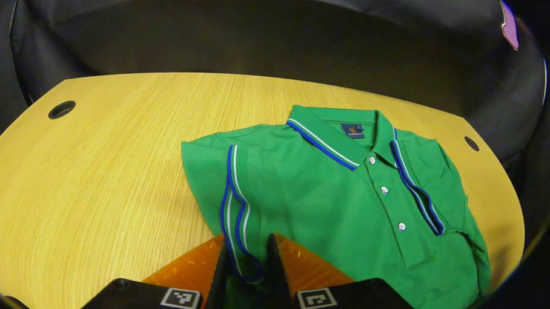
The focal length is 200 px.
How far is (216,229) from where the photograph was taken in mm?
140

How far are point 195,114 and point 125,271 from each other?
0.734ft

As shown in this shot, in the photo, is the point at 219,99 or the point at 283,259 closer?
the point at 283,259

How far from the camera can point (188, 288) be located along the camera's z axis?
0.07 meters

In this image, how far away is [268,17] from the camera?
0.22 metres

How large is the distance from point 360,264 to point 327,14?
0.36 meters

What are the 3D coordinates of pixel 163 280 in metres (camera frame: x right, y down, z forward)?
(-0.053, 0.074, 0.065)

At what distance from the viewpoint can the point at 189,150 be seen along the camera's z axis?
7.09 inches

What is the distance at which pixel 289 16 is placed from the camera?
22.0 centimetres

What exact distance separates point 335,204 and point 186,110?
219 millimetres

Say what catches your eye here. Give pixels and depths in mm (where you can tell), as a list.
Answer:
- green polo shirt (340, 211): 160 mm
- bench (79, 199)

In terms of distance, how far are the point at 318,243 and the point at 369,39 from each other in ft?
1.16

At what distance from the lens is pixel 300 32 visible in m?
0.25

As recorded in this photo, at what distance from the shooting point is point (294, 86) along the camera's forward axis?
321mm

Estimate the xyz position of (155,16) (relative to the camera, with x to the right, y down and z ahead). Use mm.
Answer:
(-176, -243, 178)

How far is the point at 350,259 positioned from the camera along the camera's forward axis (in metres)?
0.13

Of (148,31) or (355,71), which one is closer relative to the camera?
(148,31)

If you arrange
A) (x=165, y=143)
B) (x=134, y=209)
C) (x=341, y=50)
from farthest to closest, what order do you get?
(x=341, y=50) > (x=165, y=143) > (x=134, y=209)
